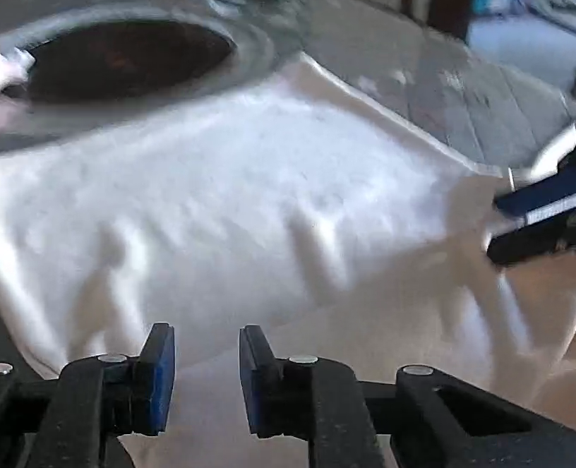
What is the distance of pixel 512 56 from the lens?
97.90 inches

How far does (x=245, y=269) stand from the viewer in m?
0.248

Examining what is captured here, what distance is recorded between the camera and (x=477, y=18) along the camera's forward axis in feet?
9.277

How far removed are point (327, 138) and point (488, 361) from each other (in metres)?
0.190

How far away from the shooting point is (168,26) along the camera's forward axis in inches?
20.88

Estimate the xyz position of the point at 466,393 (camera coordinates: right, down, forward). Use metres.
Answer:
(0.034, 0.029, 0.090)

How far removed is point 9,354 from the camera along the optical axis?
0.661ft

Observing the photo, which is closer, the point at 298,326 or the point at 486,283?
the point at 298,326

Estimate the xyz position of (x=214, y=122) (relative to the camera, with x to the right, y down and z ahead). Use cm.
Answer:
(-4.9, -7.6, 35.0)

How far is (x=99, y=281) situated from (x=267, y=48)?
330mm

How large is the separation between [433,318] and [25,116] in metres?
0.325

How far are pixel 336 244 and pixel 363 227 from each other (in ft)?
0.074

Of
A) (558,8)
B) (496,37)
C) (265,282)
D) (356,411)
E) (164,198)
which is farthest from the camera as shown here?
(558,8)

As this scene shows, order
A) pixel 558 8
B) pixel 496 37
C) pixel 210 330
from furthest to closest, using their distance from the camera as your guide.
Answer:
pixel 558 8
pixel 496 37
pixel 210 330

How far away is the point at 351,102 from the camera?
382mm

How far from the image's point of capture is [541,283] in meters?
0.243

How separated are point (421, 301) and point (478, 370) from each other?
44 millimetres

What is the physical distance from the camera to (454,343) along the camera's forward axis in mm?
221

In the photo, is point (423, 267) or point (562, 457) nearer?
point (562, 457)

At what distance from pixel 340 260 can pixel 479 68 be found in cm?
33.9

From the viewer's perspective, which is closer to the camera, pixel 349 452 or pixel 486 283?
pixel 349 452

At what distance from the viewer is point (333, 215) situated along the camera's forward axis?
285 millimetres

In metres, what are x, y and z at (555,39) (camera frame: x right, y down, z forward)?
(1.764, -1.198, 2.889)
